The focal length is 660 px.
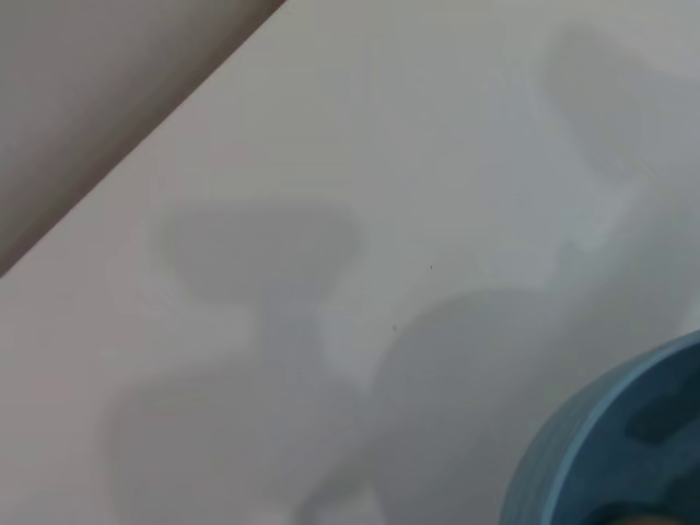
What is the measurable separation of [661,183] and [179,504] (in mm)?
294

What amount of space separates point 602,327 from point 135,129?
0.291 meters

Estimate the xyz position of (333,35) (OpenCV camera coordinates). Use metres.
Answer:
(-0.006, -0.137, 0.398)

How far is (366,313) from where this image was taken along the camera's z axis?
34.2 cm

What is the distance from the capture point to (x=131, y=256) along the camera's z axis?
1.177 ft

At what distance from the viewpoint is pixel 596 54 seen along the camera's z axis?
0.384 metres

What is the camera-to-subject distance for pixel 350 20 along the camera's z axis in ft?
1.313

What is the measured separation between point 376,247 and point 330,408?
0.286 ft

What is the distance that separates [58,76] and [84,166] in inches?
2.63

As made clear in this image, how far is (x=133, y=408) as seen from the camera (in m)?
0.333

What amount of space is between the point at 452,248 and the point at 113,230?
183mm

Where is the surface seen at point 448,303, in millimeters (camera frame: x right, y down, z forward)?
(55, 20, 342)

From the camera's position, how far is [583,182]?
0.360 metres

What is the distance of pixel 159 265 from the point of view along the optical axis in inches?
14.03

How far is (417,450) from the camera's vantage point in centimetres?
31.9

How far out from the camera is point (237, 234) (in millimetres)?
360

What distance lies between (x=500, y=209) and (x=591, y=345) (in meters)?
0.083

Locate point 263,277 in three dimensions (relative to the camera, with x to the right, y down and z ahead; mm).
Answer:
(-42, 6, 351)
